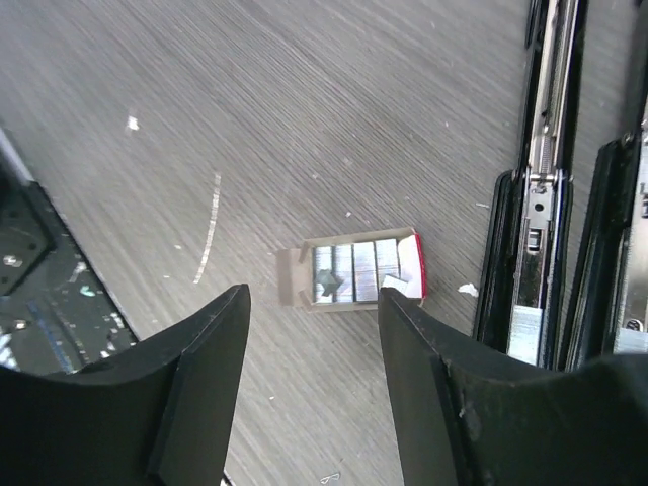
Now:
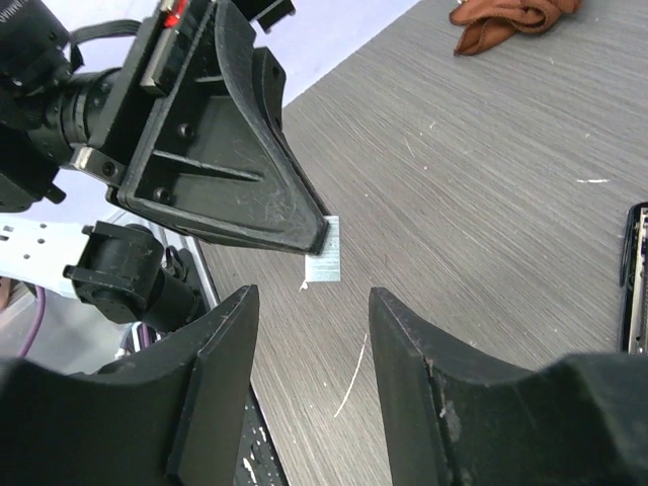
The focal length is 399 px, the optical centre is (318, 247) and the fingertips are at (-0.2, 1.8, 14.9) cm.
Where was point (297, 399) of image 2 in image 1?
[149, 272]
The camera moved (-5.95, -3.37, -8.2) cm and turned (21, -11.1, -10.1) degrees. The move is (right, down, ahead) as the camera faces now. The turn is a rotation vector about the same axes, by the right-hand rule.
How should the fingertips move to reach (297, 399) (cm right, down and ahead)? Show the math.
In image 1: (149, 272)
Lens distortion: small
Corrected for the turn = (149, 272) rotated by (-21, 11.1, 10.1) degrees = (210, 397)
Disparity in x = 210 - 297 = -87 px
Pixels from centre = 210 - 318 = -108 px
Depth = (focal length * move right - pixels from centre * move ahead) / disparity = (399 * (-5.95) - (-108) * (-8.2)) / (-87) = (-2374.05 - 885.6) / (-87) = -3259.65 / (-87) = 37.5 cm
Right of the camera = (x - centre x) * depth / focal length = (297 - 318) * 37.5 / 399 = -2.0 cm
Down from the camera = (y - centre y) * depth / focal length = (399 - 247) * 37.5 / 399 = 14.3 cm
From the fingertips = (right, down, depth) - fingertips = (-2.0, 14.3, 37.5) - (-0.2, 1.8, 14.9) = (-1.8, 12.5, 22.6) cm
Between the fingers? no
